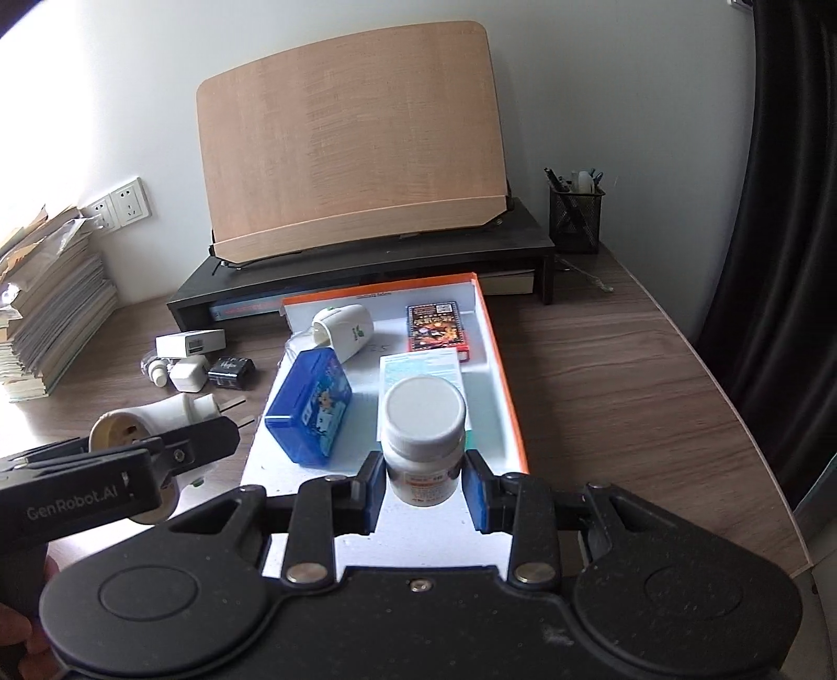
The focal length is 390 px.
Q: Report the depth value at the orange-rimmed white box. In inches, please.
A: 9.8 inches.
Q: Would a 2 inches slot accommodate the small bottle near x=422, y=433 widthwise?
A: Yep.
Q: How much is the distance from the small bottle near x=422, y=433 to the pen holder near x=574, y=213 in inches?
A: 19.9 inches.
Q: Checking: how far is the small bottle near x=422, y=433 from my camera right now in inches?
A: 4.4 inches.
